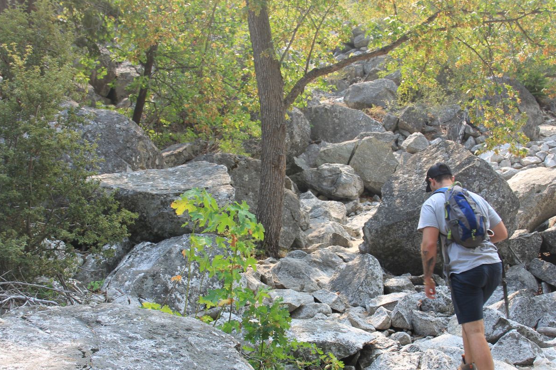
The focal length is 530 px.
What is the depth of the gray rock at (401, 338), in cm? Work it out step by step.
Edges: (393, 333), (411, 343)
Physical span ≈ 19.3 cm
Span in pixels = √((411 − 393)² + (343 − 333)²) = 21 px
Distance from the camera = focal length × physical span ÷ span in pixels = 530 × 19.3 ÷ 21 = 487.1 cm
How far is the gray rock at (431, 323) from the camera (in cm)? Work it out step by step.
Edges: (412, 319), (446, 328)
Physical span ≈ 36.6 cm
Span in pixels = √((446 − 412)² + (328 − 319)²) = 35 px
Distance from the camera = focal length × physical span ÷ span in pixels = 530 × 36.6 ÷ 35 = 554.2 cm
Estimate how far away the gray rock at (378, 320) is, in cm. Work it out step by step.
Edges: (370, 324), (387, 309)
Physical span ≈ 23.6 cm
Span in pixels = √((387 − 370)² + (324 − 309)²) = 23 px
Distance from the camera = focal length × physical span ÷ span in pixels = 530 × 23.6 ÷ 23 = 543.8 cm
